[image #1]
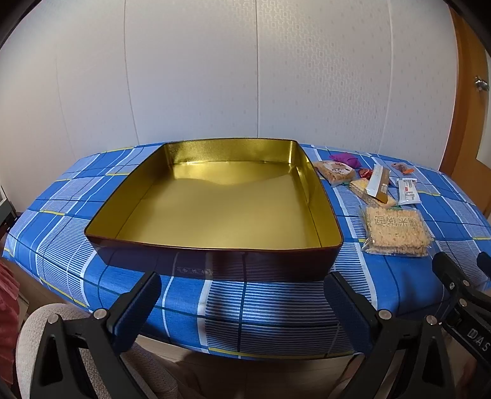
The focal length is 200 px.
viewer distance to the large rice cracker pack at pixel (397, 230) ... 0.18 m
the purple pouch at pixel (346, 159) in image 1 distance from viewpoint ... 0.36 m
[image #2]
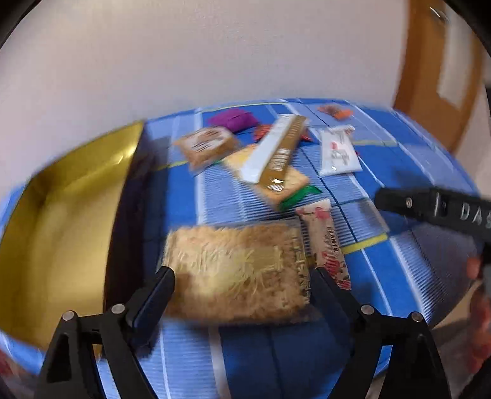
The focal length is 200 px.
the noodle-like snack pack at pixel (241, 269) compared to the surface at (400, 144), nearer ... The noodle-like snack pack at pixel (241, 269)
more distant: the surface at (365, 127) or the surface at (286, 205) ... The surface at (365, 127)
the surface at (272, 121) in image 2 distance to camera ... 0.29 m
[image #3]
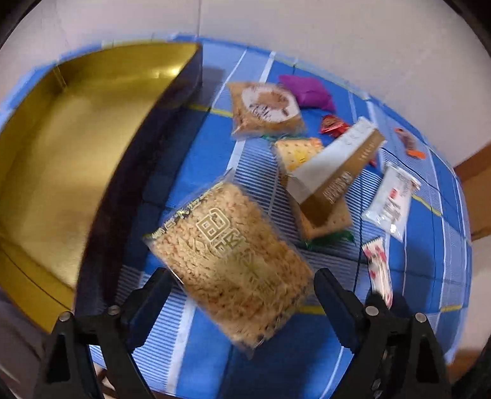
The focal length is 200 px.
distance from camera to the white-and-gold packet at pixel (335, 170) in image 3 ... 0.14 m
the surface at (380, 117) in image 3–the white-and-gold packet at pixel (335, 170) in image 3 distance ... 0.22 m
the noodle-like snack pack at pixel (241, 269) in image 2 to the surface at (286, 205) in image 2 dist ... 0.08 m
